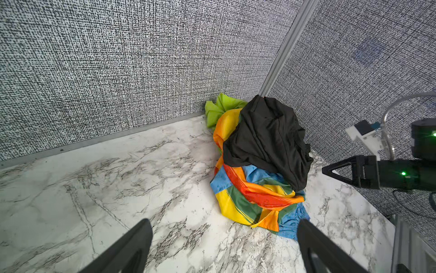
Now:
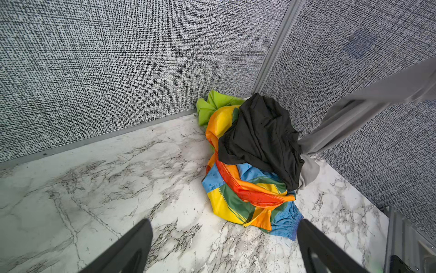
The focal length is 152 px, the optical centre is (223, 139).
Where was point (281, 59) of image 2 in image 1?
[289, 65]
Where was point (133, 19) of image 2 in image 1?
[150, 24]
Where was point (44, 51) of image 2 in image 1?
[68, 52]
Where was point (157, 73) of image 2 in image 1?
[169, 76]
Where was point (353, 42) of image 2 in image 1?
[362, 49]
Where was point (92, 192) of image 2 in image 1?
[106, 188]
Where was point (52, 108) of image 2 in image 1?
[71, 106]
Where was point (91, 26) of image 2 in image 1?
[112, 30]
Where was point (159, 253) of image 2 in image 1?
[170, 250]
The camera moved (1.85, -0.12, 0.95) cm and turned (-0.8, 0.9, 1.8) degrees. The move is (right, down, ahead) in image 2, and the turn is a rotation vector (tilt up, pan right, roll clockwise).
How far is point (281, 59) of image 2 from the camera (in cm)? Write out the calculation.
Same point in image 1: (289, 65)
Lens distortion: small, but non-square pixels can throw off triangulation
Depth by eye ≈ 70.7 cm
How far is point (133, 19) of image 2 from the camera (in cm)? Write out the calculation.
Same point in image 1: (150, 24)
Lens distortion: small, but non-square pixels can throw off triangulation
Depth by eye ≈ 33.4 cm
